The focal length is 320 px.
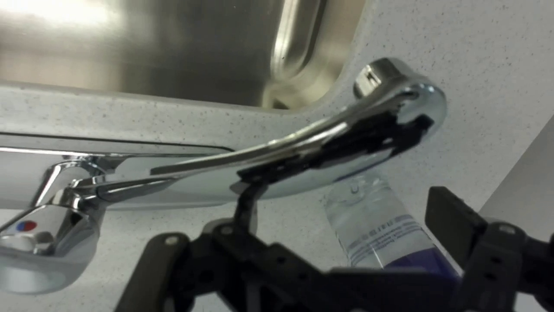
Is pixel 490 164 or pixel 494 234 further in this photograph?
pixel 490 164

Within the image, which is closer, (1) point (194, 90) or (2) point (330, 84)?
(2) point (330, 84)

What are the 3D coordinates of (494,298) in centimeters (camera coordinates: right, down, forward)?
(5.1, 3.3, 7.4)

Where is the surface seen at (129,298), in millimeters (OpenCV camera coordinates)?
(-39, 37, 83)

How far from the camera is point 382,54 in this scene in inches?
9.94

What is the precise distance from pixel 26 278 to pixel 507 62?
379 mm

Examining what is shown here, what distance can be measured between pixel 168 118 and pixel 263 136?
7.7cm

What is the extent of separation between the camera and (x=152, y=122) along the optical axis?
23.9cm

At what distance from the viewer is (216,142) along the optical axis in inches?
10.33

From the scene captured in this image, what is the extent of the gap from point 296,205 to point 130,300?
0.835 ft

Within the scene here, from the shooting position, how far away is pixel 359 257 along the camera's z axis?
29.5 centimetres

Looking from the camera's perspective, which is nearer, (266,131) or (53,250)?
(53,250)

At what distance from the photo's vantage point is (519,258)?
0.09 m

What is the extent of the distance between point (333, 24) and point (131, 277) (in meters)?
0.30

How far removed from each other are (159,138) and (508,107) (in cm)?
33.1

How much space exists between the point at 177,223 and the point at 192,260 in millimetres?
211

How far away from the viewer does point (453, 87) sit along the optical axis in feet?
0.94

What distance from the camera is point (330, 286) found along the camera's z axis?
0.08 metres

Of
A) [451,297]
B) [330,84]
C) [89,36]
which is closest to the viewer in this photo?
[451,297]

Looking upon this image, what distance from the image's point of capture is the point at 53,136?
0.23 metres

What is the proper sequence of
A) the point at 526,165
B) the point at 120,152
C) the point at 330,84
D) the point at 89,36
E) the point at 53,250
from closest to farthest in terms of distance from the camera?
the point at 53,250, the point at 120,152, the point at 330,84, the point at 89,36, the point at 526,165

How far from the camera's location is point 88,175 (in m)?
0.23

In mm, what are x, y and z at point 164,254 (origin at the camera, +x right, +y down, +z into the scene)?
(-36, 31, 100)
